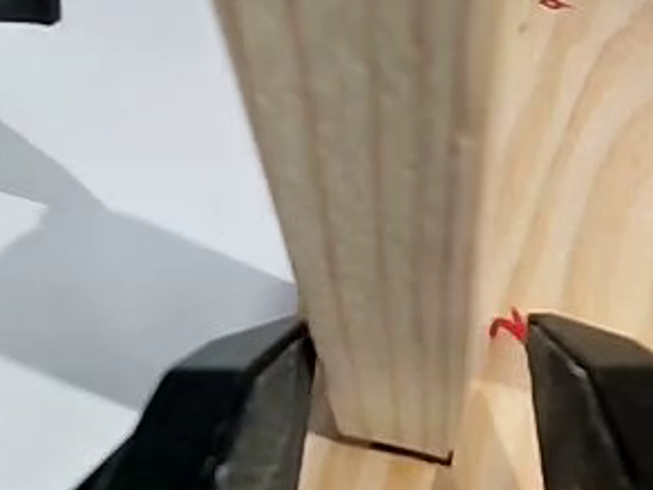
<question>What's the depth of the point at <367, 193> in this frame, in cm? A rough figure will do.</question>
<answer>approx. 7cm</answer>
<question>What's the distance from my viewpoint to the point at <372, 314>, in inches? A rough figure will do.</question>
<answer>approx. 3in</answer>
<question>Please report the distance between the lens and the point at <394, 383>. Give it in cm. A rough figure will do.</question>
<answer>approx. 9cm</answer>
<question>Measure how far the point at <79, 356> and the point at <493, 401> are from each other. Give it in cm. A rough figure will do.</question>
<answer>approx. 8cm</answer>
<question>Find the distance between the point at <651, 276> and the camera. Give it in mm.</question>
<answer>approx. 139mm</answer>
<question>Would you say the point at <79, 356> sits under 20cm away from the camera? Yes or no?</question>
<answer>yes</answer>
